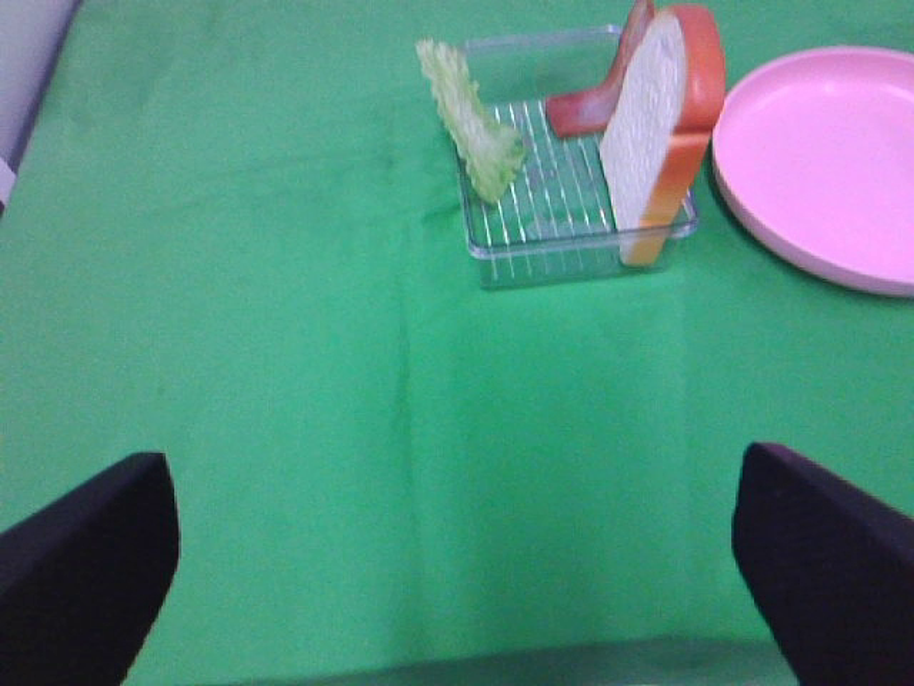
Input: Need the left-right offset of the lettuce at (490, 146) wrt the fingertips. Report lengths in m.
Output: About 0.03 metres to the right.
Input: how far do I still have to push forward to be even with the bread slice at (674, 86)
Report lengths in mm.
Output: The bread slice at (674, 86) is 276 millimetres ahead.
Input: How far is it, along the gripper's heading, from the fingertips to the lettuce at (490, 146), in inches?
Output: Around 16 inches to go.
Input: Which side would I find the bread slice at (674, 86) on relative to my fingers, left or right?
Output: Right.
